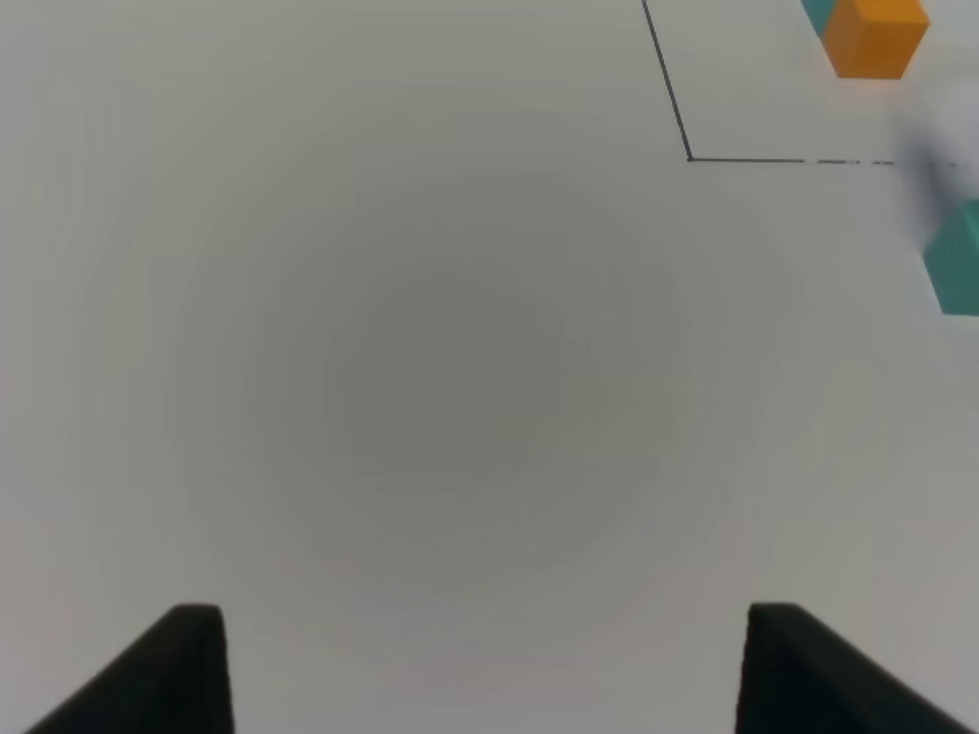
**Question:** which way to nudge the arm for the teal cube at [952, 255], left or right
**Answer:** Right!

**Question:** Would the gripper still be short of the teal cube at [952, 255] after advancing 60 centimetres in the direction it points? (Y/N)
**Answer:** N.

